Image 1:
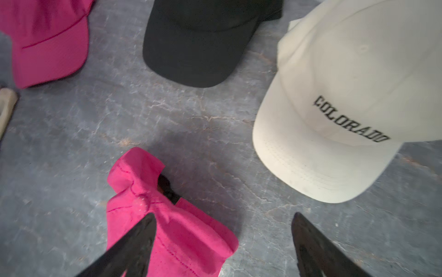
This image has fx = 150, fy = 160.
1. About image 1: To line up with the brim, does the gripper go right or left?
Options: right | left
right
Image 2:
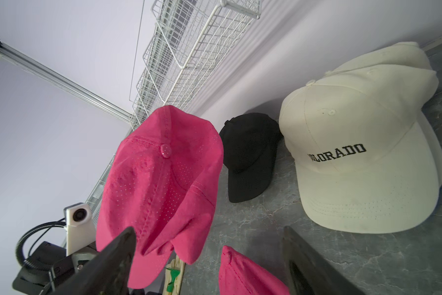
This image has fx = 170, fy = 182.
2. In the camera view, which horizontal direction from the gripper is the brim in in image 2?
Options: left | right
right
